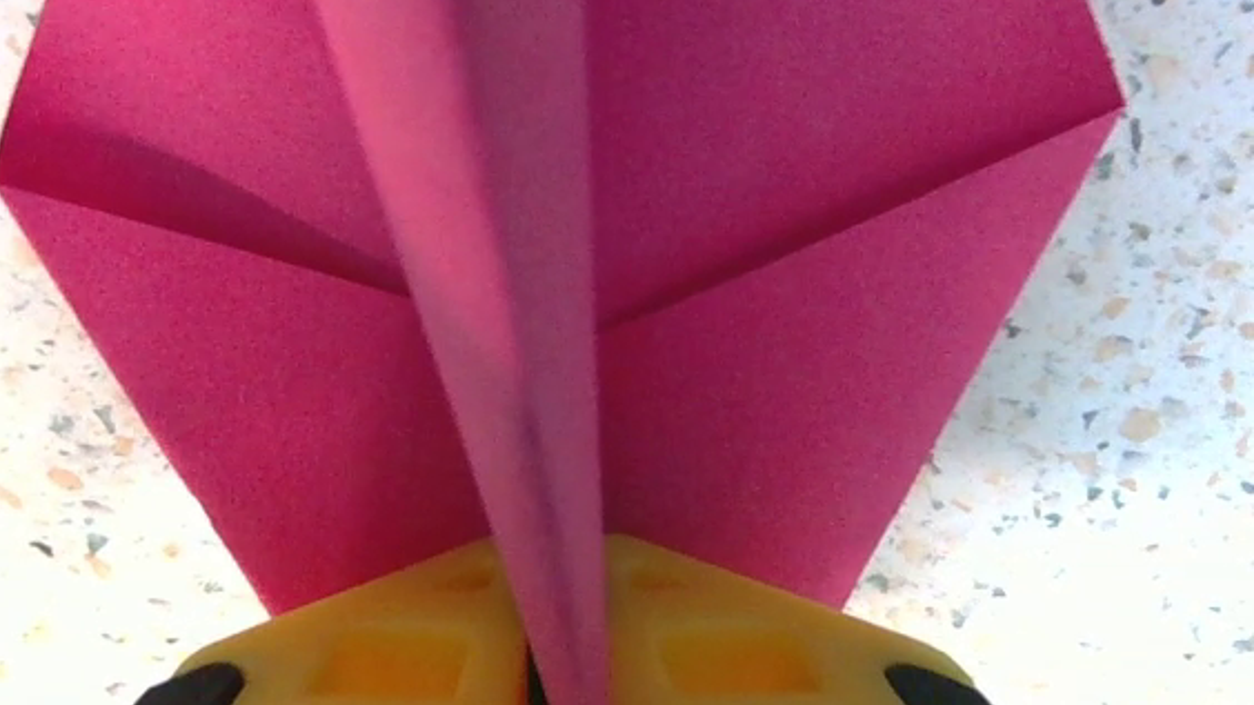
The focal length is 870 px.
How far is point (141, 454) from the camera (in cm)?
8.8
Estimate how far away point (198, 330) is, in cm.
8.2
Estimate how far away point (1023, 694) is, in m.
0.10
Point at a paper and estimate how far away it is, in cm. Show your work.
Position in the image: (748, 165)
Endpoints: (32, 240), (1046, 240)
Apparent size = 1046 − 32 = 1014 px
Real size ≈ 9.6 cm
Depth = focal length × real size / apparent size = 870 × 9.6 / 1014 = 8.2 cm
